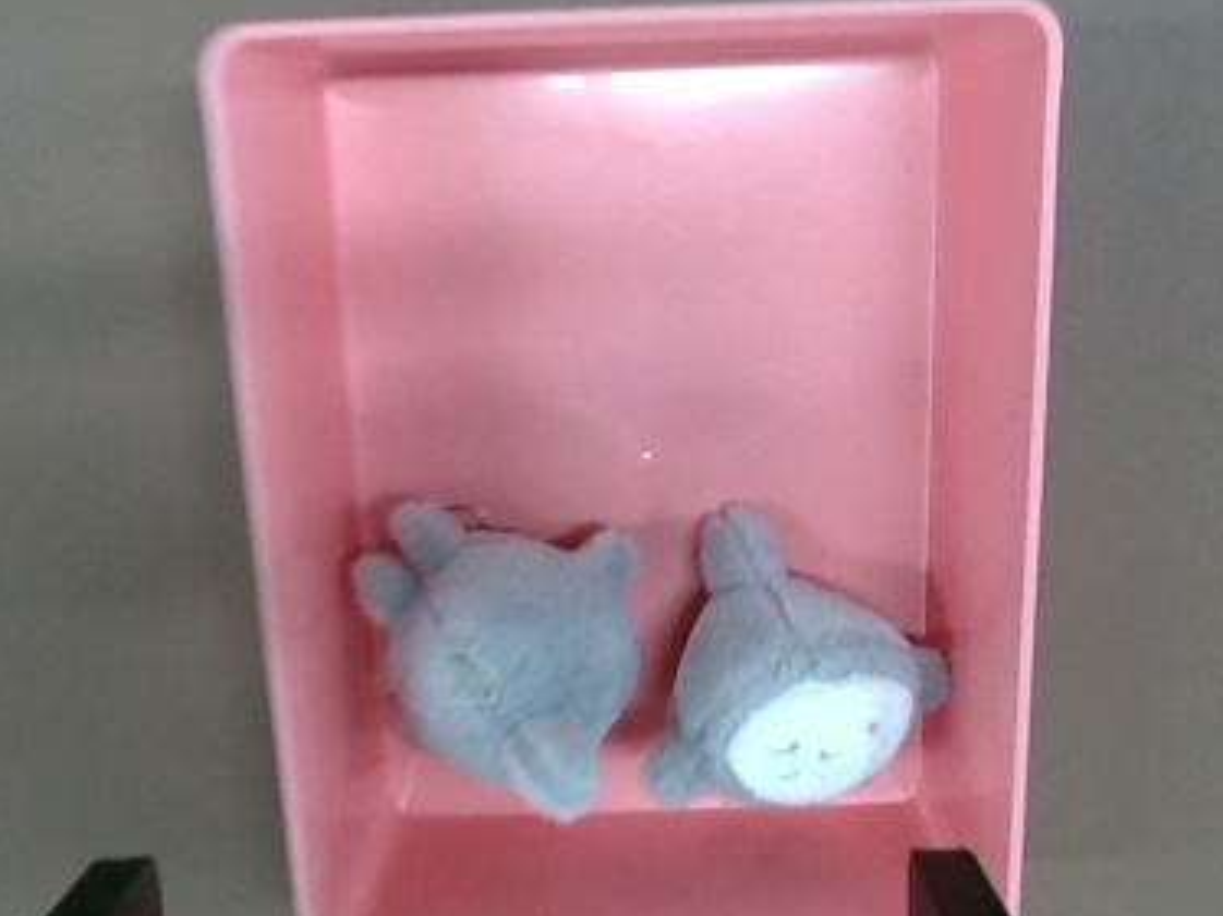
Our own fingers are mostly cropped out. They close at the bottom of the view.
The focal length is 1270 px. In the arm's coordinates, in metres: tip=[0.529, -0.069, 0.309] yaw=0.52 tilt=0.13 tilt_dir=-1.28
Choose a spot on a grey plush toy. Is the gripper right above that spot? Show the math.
Grey plush toy: at (515, 652)
Where the gripper would land: (605, 369)
Offset right in the image ~ -0.030 m
Offset up in the image ~ -0.085 m
Image right, in the arm's axes = (cos(yaw), sin(yaw)) = (cos(0.52), sin(0.52)) = (0.868, 0.497)
Image up, in the arm's axes = (-sin(yaw), cos(yaw)) = (-0.497, 0.868)
Move = offset right * image right + offset up * image up = -0.030 * (0.868, 0.497) + (-0.085) * (-0.497, 0.868) = (0.016, -0.089) m
Goal = tip + move = (0.529, -0.069) + (0.016, -0.089) = (0.545, -0.158) m
Distance to move = sqrt(0.016**2 + (-0.089)**2) = 0.090 m
Lined up (within 0.02 m)? 0.090 >= 0.02, so no
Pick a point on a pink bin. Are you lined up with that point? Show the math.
Pink bin: at (636, 269)
Where the gripper would land: (605, 369)
Offset right in the image ~ 0.011 m
Offset up in the image ~ 0.037 m
Image right, in the arm's axes = (cos(yaw), sin(yaw)) = (cos(0.52), sin(0.52)) = (0.868, 0.497)
Image up, in the arm's axes = (-sin(yaw), cos(yaw)) = (-0.497, 0.868)
Move = offset right * image right + offset up * image up = 0.011 * (0.868, 0.497) + 0.037 * (-0.497, 0.868) = (-0.009, 0.038) m
Goal = tip + move = (0.529, -0.069) + (-0.009, 0.038) = (0.520, -0.031) m
Distance to move = sqrt((-0.009)**2 + 0.038**2) = 0.039 m
Lined up (within 0.02 m)? 0.039 >= 0.02, so no
